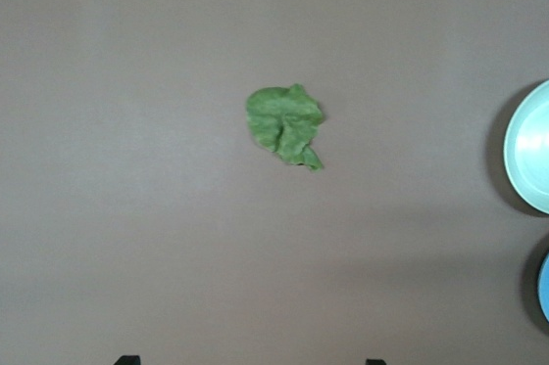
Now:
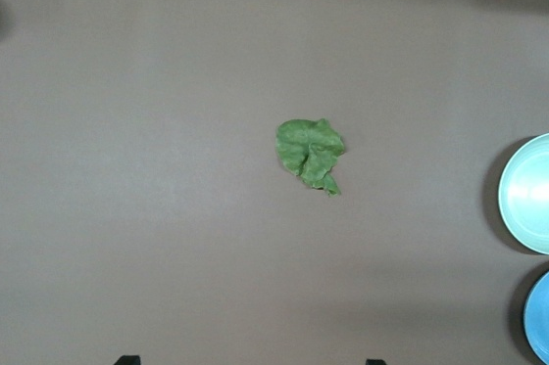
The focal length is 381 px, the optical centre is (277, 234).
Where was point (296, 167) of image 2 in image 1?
[271, 143]
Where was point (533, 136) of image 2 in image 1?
[544, 80]
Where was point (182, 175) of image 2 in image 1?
[148, 163]
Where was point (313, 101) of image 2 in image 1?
[283, 64]
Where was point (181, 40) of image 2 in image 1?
[128, 8]
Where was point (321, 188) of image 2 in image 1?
[300, 164]
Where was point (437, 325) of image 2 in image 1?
[441, 302]
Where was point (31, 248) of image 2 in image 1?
[1, 255]
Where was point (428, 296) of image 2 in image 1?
[429, 272]
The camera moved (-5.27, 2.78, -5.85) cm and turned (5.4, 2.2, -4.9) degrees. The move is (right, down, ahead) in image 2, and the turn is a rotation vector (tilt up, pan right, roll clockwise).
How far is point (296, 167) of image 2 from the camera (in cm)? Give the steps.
In image 1: (271, 143)
Lens distortion: small
Without the rotation = (271, 143) rotated by (-5.4, -2.2, 4.9) degrees = (263, 179)
Parallax in x = 263 - 296 = -33 px
Pixels from centre = 263 - 277 = -14 px
Depth = (focal length × move right - pixels from centre × move ahead) / parallax = (381 × (-5.27) - (-14) × (-5.85)) / (-33) = (-2007.87 - 81.9) / (-33) = -2089.77 / (-33) = 63.3 cm
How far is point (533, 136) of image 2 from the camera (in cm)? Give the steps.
In image 1: (544, 80)
Lens distortion: small
Without the rotation = (544, 80) rotated by (-5.4, -2.2, 4.9) degrees = (525, 145)
Parallax in y = 145 - 136 = 9 px, too small to triangulate
Depth by eye ≈ 62.5 cm
